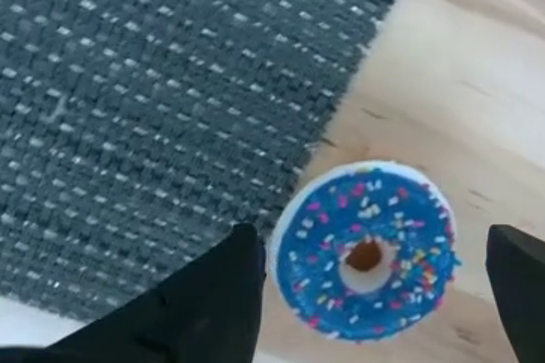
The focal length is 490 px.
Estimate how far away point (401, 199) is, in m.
0.12
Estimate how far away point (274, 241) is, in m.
0.12
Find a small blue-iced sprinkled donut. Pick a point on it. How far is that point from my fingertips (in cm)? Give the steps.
Where the fingertips would meet: pixel (381, 244), depth ~ 10.9 cm
Small blue-iced sprinkled donut: pixel (362, 241), depth ~ 12.4 cm
Forward = object depth - fingertip depth = 12.4 - 10.9 = 1.5 cm
Right of the fingertips ~ -0.3 cm
Down from the fingertips ~ 0.2 cm
Total distance = sqrt(forward**2 + right**2 + down**2) = sqrt(1.5**2 + (-0.3)**2 + 0.2**2) = 1.5 cm
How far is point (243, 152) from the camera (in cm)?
12.7
